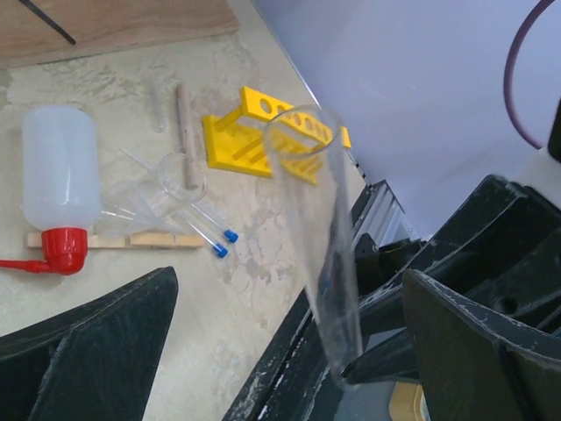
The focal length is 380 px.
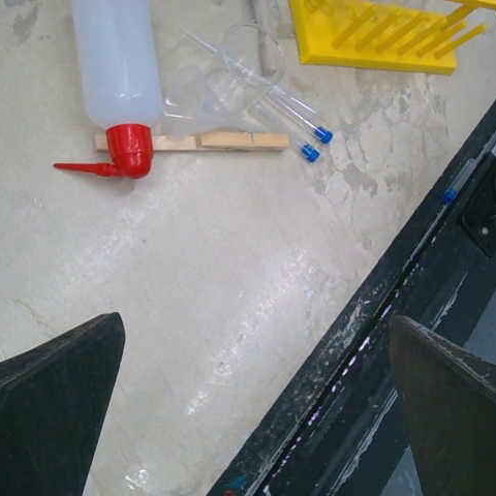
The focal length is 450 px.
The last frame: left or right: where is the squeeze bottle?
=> left
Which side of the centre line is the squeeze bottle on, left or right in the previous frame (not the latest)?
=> left
